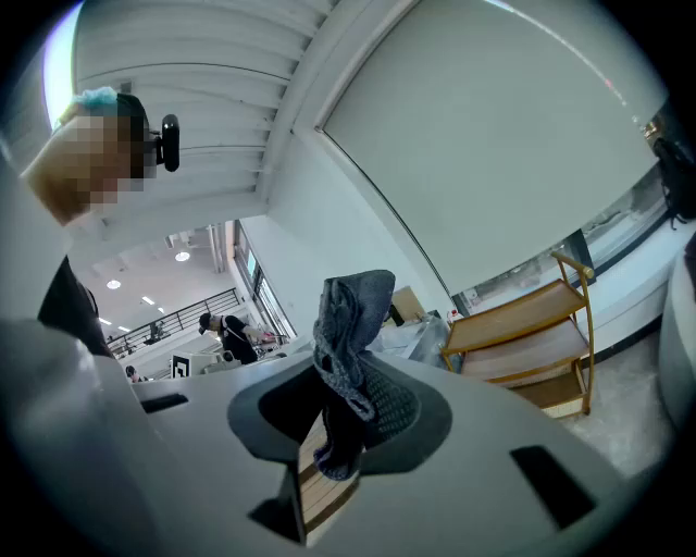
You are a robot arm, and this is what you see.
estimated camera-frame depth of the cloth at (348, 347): 0.09 metres
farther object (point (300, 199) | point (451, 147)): point (300, 199)
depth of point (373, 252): 1.16 metres
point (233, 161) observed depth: 1.42 metres
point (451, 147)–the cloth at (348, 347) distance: 1.21 metres
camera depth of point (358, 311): 0.10 metres
